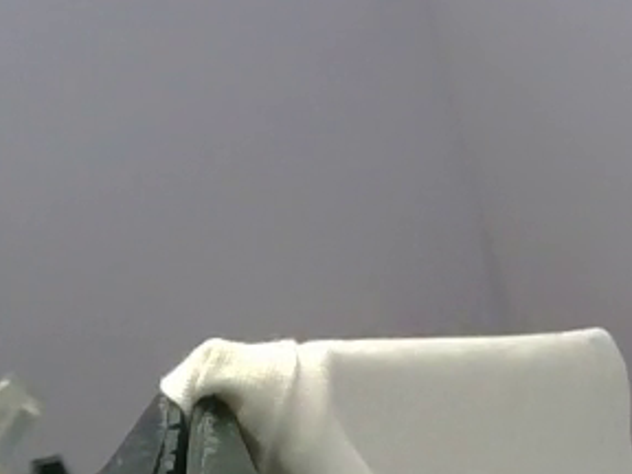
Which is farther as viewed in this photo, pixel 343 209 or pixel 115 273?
pixel 343 209

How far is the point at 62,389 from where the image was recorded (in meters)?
0.79

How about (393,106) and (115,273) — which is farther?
(393,106)

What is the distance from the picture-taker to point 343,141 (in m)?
0.88

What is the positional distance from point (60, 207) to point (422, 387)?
0.64 meters

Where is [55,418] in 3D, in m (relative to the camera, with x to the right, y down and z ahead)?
(-0.246, 0.171, 0.788)

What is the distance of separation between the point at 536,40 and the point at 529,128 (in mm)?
89

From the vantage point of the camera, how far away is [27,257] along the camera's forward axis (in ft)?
2.45

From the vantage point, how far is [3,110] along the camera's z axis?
28.26 inches

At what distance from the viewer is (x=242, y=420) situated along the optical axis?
13.6 centimetres

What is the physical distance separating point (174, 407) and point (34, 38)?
0.66 metres

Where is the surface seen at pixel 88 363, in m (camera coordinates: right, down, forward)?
(-0.214, 0.119, 0.792)

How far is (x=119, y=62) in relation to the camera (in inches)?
29.87

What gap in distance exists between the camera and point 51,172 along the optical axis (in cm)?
74.6

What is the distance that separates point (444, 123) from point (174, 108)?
302 mm

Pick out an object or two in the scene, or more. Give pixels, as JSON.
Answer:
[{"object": "cream t-shirt", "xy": [444, 450]}]

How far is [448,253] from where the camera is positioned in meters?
0.98

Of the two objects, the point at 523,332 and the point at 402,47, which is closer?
the point at 402,47
